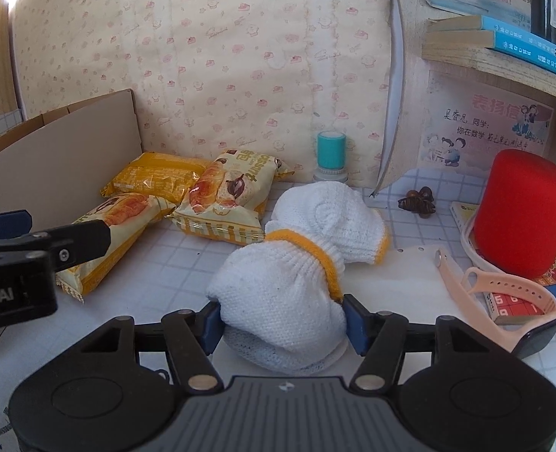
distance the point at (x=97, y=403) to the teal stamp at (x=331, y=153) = 24.9 cm
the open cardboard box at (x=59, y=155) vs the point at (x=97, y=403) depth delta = 15.7 cm
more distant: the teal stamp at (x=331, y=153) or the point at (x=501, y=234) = the teal stamp at (x=331, y=153)
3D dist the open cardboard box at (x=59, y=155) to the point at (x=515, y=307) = 38.1 cm
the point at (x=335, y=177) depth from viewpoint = 26.2 cm
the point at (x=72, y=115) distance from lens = 20.6 cm
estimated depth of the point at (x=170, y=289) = 18.7 cm
